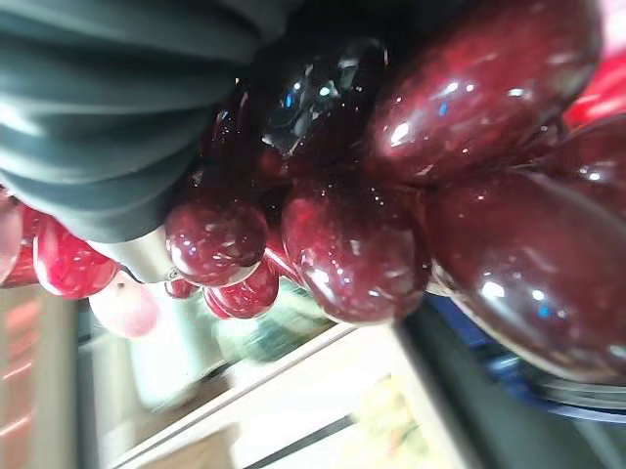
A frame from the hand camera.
[request] Work out how far the surface at (39, 207) is from the camera's viewpoint.
[reply] 0.054 m
[request] Work out how far the surface at (420, 239) is from the camera's viewpoint.
[reply] 0.062 m
[request] Work out how far the surface at (408, 178) is from the camera's viewpoint.
[reply] 0.064 m
